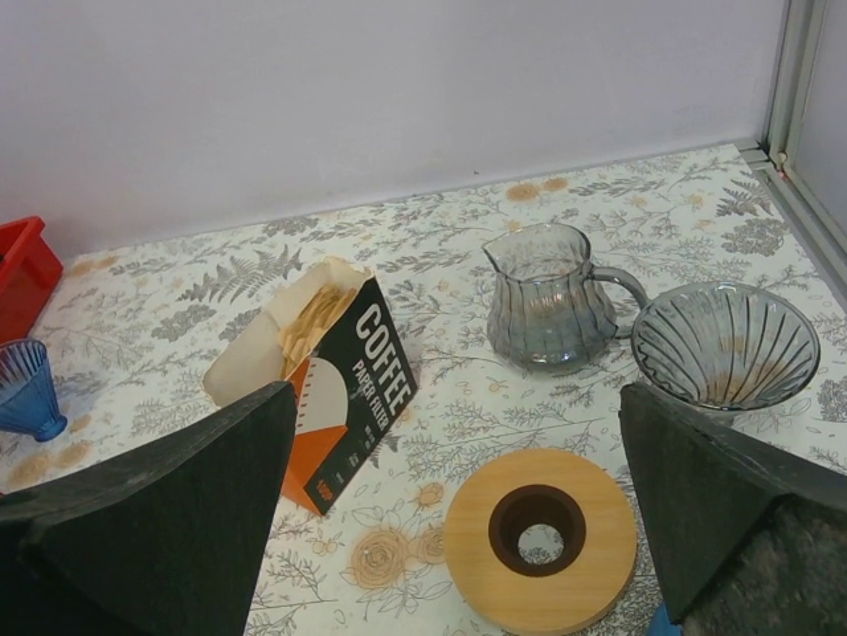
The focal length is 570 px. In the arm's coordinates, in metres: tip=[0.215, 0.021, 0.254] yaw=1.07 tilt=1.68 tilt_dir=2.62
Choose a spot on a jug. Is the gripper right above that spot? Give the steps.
Jug: at (553, 317)
Spot straight below the gripper: below the image
Error right in the image ~ 0.030 m
Error up in the image ~ 0.229 m
Image right, in the arm's axes = (cos(yaw), sin(yaw)) = (cos(1.07), sin(1.07)) = (0.480, 0.877)
Image up, in the arm's axes = (-sin(yaw), cos(yaw)) = (-0.877, 0.480)
Move = error right * image right + error up * image up = 0.030 * (0.480, 0.877) + 0.229 * (-0.877, 0.480) = (-0.186, 0.136) m
Goal = tip + move = (0.215, 0.021) + (-0.186, 0.136) = (0.029, 0.157) m
Distance to move = sqrt((-0.186)**2 + 0.136**2) = 0.230 m
Lined up (within 0.02 m)? 0.230 >= 0.02, so no
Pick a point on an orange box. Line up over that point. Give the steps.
Orange box: at (354, 380)
Spot straight below the gripper: below the image
Error right in the image ~ -0.118 m
Error up in the image ~ 0.176 m
Image right, in the arm's axes = (cos(yaw), sin(yaw)) = (cos(1.07), sin(1.07)) = (0.480, 0.877)
Image up, in the arm's axes = (-sin(yaw), cos(yaw)) = (-0.877, 0.480)
Move = error right * image right + error up * image up = -0.118 * (0.480, 0.877) + 0.176 * (-0.877, 0.480) = (-0.211, -0.019) m
Goal = tip + move = (0.215, 0.021) + (-0.211, -0.019) = (0.004, 0.002) m
Distance to move = sqrt((-0.211)**2 + (-0.019)**2) = 0.212 m
Lined up to begin with (within 0.02 m)? 0.212 >= 0.02, so no
